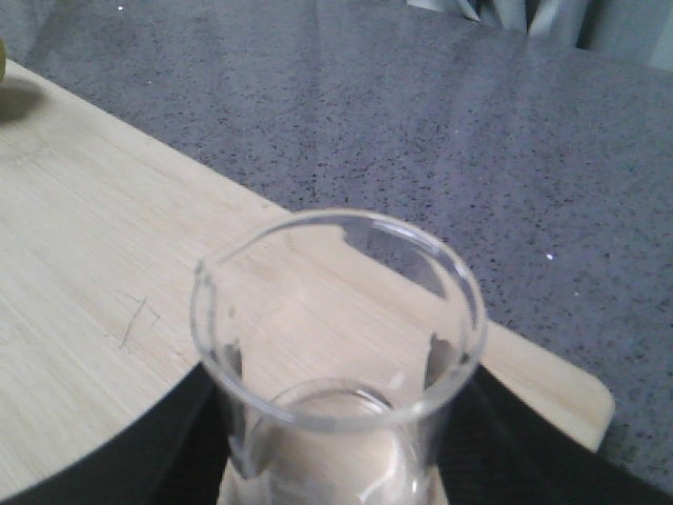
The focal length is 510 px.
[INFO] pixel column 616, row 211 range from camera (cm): 24.1
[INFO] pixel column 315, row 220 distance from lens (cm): 19.3
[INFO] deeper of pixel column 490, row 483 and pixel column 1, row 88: pixel column 1, row 88
